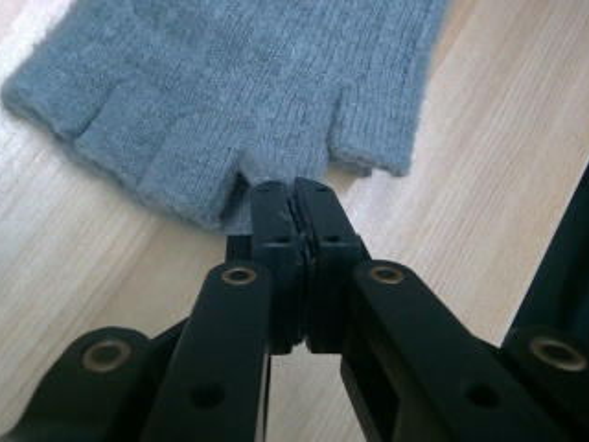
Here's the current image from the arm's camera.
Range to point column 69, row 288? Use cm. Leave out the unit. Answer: 11.8
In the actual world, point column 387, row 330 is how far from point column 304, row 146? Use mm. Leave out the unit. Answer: 82
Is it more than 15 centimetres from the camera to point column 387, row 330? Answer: no
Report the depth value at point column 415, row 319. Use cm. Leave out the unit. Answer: 6.5
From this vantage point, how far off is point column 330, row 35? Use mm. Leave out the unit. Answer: 151
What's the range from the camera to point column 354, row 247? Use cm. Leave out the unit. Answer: 8.3
